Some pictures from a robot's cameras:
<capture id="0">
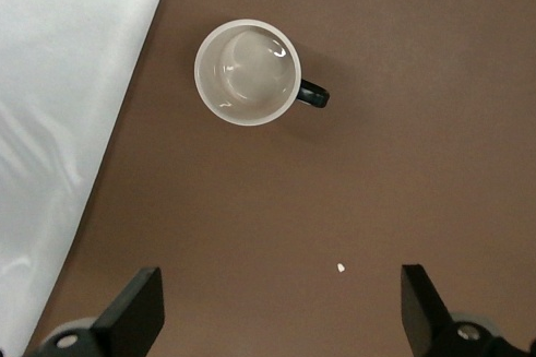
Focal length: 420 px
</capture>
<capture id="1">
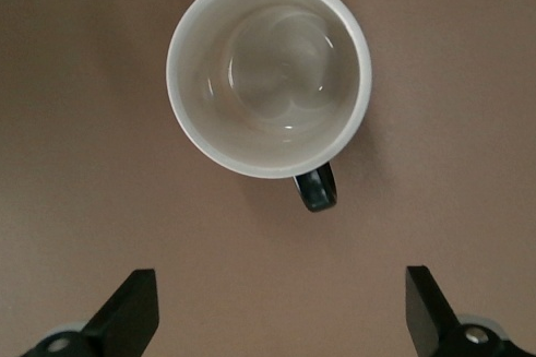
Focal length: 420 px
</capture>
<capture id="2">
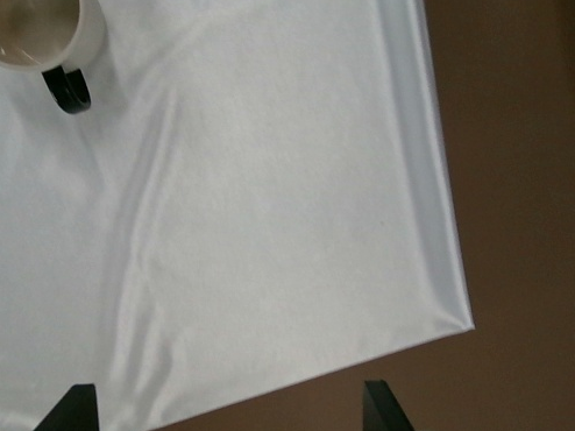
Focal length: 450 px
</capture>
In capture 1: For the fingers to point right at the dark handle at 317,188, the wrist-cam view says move up.
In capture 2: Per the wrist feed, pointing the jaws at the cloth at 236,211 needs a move up.
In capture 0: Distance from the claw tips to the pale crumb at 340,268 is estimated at three hundred fifty-nine millimetres.
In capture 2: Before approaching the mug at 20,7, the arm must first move one hundred ninety-three millimetres left and two hundred nineteen millimetres up.
